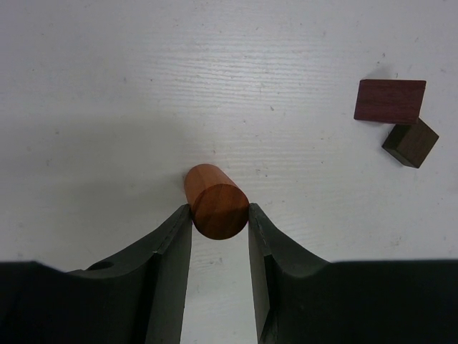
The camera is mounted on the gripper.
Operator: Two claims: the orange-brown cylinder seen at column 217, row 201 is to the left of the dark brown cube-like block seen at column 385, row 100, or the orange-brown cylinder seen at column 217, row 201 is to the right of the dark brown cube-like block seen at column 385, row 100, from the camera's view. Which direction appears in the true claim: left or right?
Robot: left
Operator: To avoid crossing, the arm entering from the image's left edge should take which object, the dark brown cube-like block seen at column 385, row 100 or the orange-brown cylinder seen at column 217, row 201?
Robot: the orange-brown cylinder
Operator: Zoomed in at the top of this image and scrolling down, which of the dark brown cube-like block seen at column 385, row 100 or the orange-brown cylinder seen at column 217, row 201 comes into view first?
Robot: the dark brown cube-like block
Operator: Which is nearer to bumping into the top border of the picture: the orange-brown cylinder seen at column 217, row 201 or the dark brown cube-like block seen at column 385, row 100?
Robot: the dark brown cube-like block
